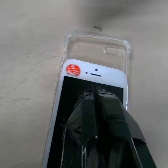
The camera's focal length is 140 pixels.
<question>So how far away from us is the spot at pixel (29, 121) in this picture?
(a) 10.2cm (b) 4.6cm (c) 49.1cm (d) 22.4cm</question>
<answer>a</answer>
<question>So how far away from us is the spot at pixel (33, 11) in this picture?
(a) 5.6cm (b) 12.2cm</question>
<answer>b</answer>
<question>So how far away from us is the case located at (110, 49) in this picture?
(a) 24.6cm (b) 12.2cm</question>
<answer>b</answer>
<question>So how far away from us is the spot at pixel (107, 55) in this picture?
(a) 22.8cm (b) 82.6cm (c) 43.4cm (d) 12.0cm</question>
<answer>d</answer>
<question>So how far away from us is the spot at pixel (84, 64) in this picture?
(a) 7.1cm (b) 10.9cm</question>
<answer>b</answer>
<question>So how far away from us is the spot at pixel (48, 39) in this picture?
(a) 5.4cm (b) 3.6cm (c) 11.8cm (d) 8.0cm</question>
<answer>c</answer>
